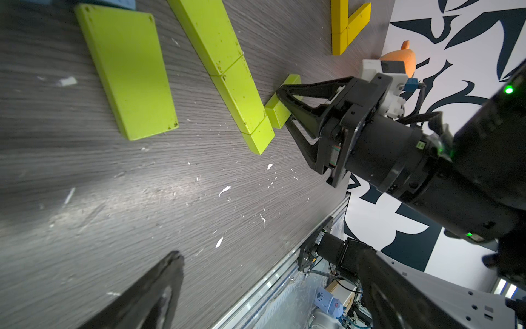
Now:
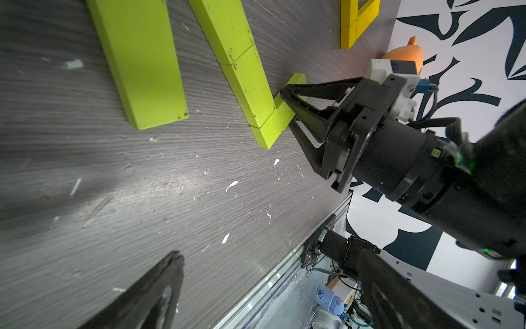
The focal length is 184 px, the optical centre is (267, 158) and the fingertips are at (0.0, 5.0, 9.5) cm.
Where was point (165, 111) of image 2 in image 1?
[156, 122]
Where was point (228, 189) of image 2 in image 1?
[221, 194]
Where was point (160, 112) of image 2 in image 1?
[150, 123]
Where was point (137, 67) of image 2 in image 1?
[128, 80]
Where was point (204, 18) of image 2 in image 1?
[192, 34]
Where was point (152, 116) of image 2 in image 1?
[143, 127]
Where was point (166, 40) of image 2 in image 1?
[155, 54]
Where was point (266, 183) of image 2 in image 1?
[259, 187]
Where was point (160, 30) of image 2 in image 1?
[149, 46]
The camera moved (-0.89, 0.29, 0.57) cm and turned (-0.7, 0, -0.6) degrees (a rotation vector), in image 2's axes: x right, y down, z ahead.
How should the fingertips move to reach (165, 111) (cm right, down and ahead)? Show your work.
Match in image 1: (156, 122)
Lens distortion: small
With the camera's turn undone = (156, 122) rotated by (0.7, 0, 0.6) degrees = (156, 118)
Disparity in x = 156 - 165 = -9 px, too small to triangulate
Depth by eye: about 10.8 cm
Right of the camera: about -6.0 cm
Down from the camera: about -2.6 cm
Offset = (right, down, depth) - fingertips = (-6.0, -2.6, 10.8) - (0.0, 5.0, 9.5) = (-6.0, -7.6, 1.3) cm
Between the fingers? no
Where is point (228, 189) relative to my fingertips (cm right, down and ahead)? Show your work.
Match in image 1: (221, 194)
Lens distortion: small
With the camera's turn undone = (221, 194) rotated by (0.7, 0, 0.6) degrees = (221, 191)
Disparity in x = 221 - 228 = -7 px, too small to triangulate
Depth by eye: about 18.5 cm
Right of the camera: about -3.9 cm
Down from the camera: about 2.9 cm
Offset = (right, down, depth) - fingertips = (-3.9, 2.9, 18.5) - (0.0, 5.0, 9.5) = (-3.9, -2.1, 9.0) cm
Between the fingers? no
